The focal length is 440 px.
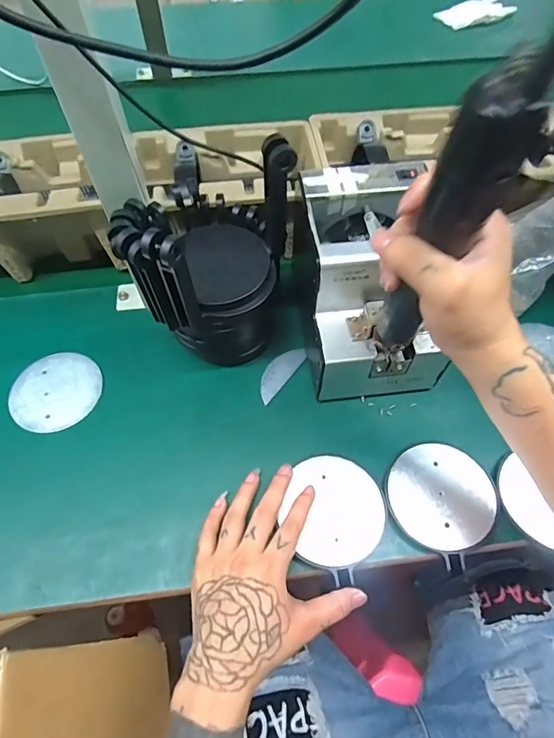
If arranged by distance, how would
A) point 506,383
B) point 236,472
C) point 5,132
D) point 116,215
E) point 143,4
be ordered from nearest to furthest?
point 506,383, point 116,215, point 236,472, point 143,4, point 5,132

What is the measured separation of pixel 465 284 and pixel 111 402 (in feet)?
1.176

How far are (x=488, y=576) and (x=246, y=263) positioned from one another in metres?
0.516

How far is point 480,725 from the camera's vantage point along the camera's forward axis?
426 millimetres

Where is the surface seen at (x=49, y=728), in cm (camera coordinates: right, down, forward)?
(-16.1, 25.4, 30.8)

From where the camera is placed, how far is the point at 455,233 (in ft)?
0.802

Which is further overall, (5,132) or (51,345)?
(5,132)

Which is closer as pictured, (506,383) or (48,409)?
(506,383)

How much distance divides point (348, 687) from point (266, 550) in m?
0.268

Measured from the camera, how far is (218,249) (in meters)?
0.406

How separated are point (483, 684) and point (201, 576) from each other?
1.141ft

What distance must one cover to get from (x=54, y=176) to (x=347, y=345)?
421 mm

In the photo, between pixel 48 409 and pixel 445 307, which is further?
pixel 48 409

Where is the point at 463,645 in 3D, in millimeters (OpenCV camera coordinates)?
(220, 326, 513)

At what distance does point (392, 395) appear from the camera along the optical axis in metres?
0.460

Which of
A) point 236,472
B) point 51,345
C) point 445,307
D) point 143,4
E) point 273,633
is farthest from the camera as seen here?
point 143,4

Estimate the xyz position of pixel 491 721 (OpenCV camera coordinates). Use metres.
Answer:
(0.211, 0.346, 0.427)

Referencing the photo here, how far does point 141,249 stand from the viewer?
307 mm

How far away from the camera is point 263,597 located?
32.7 cm

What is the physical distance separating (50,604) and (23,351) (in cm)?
27.2

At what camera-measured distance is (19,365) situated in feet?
1.586

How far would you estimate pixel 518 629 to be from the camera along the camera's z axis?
50.0 centimetres

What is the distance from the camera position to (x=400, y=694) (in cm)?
53.6
